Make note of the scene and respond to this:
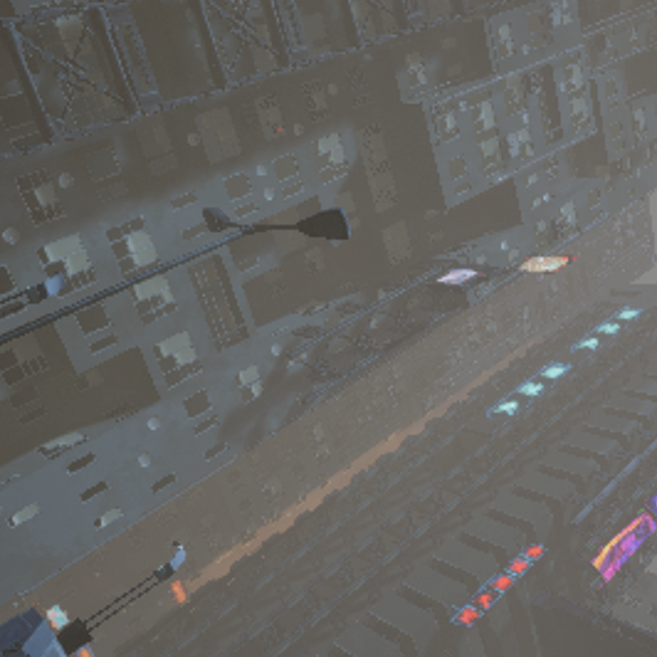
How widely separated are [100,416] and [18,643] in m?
17.5

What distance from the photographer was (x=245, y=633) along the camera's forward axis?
47.7 metres

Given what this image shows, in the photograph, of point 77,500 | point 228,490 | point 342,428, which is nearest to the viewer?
point 77,500

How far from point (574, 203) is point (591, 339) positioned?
2234cm

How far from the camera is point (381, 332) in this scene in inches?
1805

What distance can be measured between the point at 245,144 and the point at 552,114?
70.1 feet

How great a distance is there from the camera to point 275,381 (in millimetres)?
41750

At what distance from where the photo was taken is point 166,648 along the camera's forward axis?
48508 millimetres

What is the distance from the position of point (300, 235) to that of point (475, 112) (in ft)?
40.1

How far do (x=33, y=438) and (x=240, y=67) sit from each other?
19776 millimetres

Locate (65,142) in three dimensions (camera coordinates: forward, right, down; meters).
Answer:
(32.49, -10.31, -7.38)

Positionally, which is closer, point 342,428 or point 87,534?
point 87,534

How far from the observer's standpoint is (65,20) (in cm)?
3205

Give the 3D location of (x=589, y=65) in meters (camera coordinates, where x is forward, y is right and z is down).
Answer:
(55.13, 18.66, -18.66)

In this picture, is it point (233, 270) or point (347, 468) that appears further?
point (347, 468)

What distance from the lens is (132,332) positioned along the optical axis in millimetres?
36679

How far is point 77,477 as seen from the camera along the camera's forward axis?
35.9 meters

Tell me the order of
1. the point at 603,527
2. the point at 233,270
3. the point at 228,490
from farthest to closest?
the point at 228,490 > the point at 603,527 > the point at 233,270

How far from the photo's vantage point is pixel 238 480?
69.2 meters

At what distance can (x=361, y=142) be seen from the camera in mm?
43499

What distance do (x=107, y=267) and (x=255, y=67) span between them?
11323 millimetres

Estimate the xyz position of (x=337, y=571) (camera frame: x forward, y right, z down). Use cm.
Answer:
(5426, 77, 1678)

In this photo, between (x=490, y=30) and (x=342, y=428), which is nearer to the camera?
(x=490, y=30)
